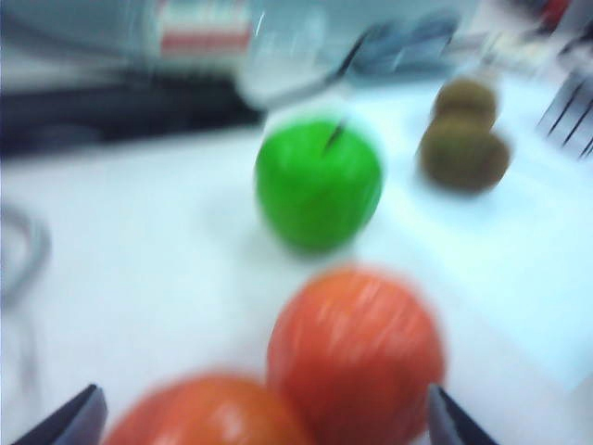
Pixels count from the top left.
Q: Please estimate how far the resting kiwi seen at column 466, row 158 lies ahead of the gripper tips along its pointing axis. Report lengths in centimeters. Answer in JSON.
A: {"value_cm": 23.6}
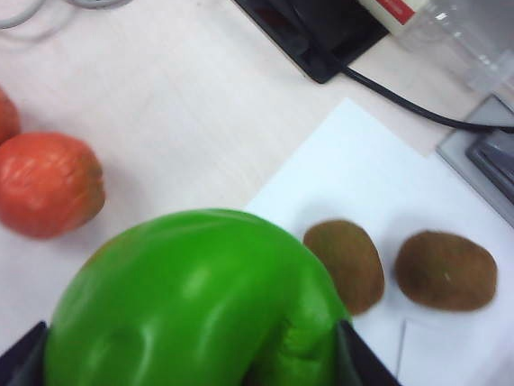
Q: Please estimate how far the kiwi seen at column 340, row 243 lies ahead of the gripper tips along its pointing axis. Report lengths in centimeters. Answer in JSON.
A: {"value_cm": 15.7}
